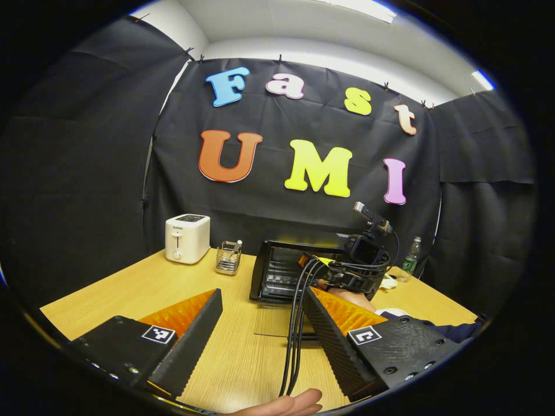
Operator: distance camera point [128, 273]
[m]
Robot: roughly 0.359 meters
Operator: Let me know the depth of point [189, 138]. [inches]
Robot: roughly 31.7 inches
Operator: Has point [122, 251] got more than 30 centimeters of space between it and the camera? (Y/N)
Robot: Y
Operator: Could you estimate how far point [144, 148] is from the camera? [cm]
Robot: roughly 69.8 centimeters
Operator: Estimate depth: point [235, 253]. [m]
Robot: roughly 0.543 meters
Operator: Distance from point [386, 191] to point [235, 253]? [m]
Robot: roughly 0.844 meters
